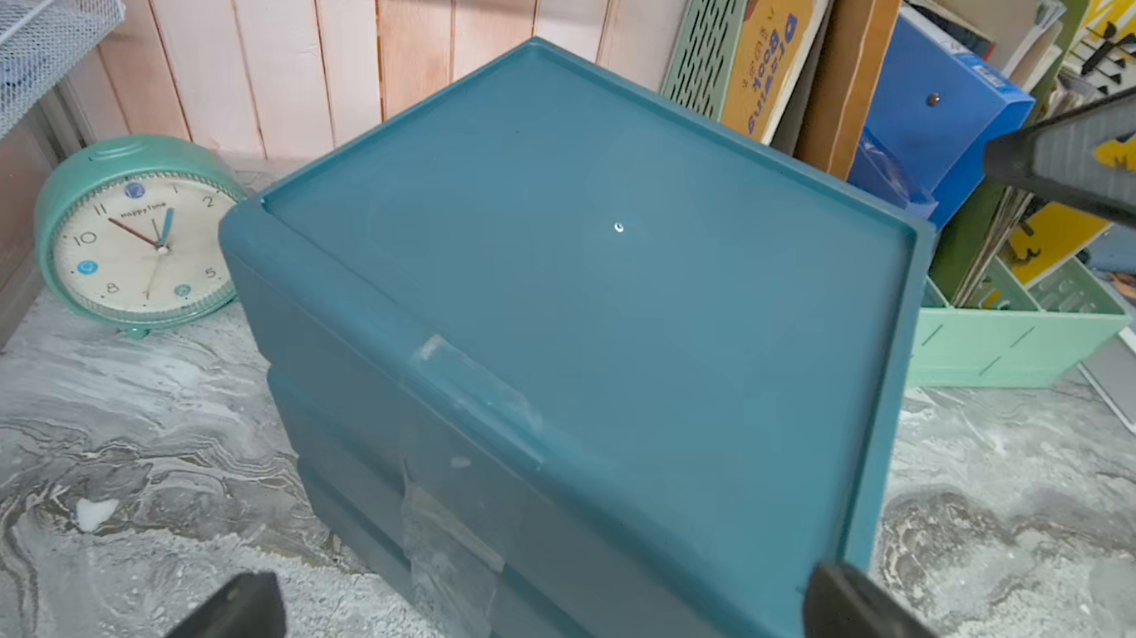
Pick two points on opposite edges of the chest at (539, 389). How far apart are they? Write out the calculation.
Actual size: about 19.5 cm
Endpoints: (220, 237), (873, 548)
Size in pixels = sqrt((873 - 220)^2 + (548 - 237)^2) = 723 px
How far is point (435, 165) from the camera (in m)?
0.208
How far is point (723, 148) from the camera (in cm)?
24.2
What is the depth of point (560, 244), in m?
0.190
